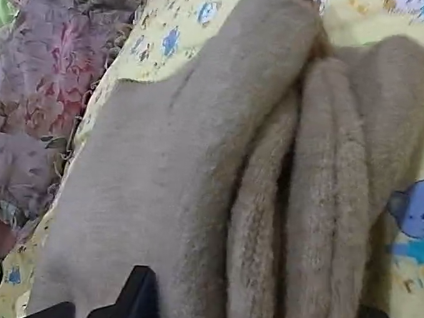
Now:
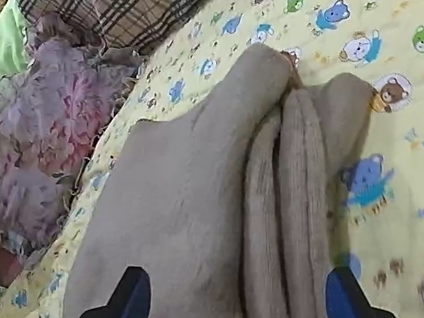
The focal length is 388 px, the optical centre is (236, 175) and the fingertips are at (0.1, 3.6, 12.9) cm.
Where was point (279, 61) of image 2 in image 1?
[298, 12]
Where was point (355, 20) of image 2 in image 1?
out of view
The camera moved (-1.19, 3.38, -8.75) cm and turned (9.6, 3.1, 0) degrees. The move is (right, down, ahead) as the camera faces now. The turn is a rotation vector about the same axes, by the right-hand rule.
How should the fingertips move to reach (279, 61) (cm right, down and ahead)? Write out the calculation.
Same point in image 1: (298, 12)
Lens distortion: too large to triangulate
Depth ≈ 24.4 cm
Right of the camera ≈ 2.8 cm
Down from the camera ≈ -7.4 cm
Offset = (right, down, depth) - fingertips = (2.8, -7.4, 24.4) - (0.1, 3.6, 12.9) = (2.7, -11.0, 11.5) cm
Would closing now pinch that exact spot? no
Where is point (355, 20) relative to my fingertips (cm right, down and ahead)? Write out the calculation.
Same point in image 1: out of view, so can't triangulate
Depth ≈ 28.3 cm
Right of the camera ≈ 9.5 cm
Down from the camera ≈ -12.4 cm
Offset = (right, down, depth) - fingertips = (9.5, -12.4, 28.3) - (0.1, 3.6, 12.9) = (9.4, -16.0, 15.4) cm
Would closing now pinch that exact spot? no
